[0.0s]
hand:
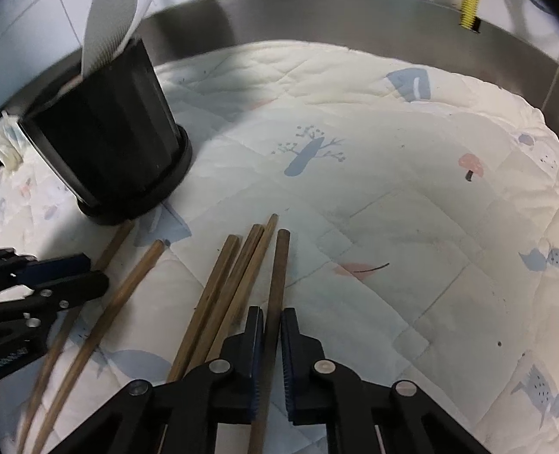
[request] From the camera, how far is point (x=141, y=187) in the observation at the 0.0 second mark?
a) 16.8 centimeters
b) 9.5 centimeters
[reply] a
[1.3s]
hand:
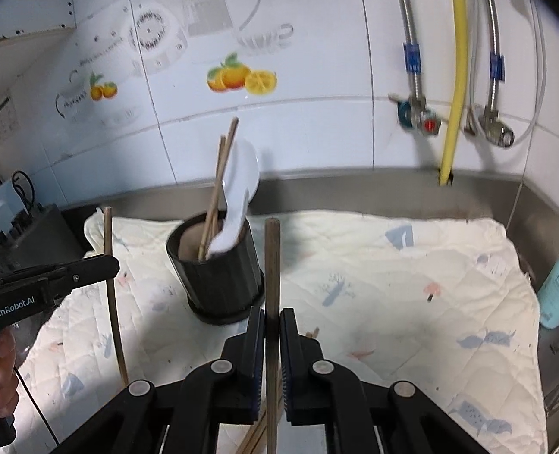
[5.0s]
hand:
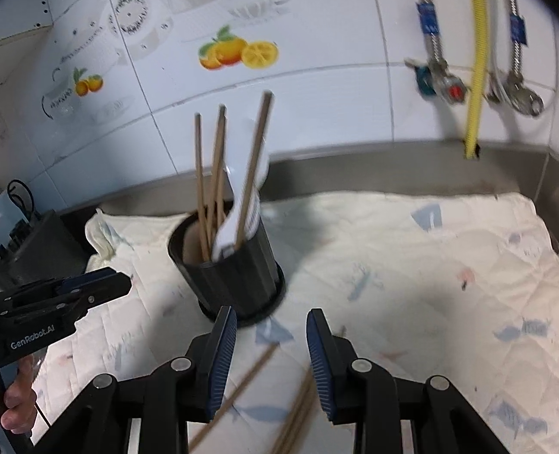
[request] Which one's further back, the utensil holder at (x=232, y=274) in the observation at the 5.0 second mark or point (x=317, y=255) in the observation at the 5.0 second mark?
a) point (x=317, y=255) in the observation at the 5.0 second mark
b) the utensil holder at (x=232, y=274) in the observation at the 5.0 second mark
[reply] a
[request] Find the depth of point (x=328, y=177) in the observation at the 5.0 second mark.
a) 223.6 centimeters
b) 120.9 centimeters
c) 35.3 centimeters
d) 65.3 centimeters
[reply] c
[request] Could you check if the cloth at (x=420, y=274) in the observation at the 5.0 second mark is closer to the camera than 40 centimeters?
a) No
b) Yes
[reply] b
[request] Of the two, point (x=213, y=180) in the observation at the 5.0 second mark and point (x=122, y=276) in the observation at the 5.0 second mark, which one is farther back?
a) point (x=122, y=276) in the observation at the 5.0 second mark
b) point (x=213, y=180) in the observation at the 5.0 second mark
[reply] b
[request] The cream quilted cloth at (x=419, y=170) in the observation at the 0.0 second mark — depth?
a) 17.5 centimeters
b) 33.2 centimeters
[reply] a
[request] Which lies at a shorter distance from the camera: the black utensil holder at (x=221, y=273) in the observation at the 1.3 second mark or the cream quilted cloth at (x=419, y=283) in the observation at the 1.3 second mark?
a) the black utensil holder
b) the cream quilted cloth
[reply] a
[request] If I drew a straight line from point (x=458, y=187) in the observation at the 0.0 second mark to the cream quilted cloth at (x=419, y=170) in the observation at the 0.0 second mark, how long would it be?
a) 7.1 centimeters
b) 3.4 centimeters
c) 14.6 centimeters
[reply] b
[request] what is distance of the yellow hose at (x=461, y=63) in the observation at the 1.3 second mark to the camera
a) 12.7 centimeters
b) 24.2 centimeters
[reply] b
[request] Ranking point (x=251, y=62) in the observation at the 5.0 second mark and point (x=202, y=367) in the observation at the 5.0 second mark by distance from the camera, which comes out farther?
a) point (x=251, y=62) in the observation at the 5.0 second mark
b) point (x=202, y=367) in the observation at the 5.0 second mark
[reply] a
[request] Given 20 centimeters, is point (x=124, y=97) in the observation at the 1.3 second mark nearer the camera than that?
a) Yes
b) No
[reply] b
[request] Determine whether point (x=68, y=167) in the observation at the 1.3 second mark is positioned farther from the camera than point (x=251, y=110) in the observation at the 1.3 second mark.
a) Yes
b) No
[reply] a
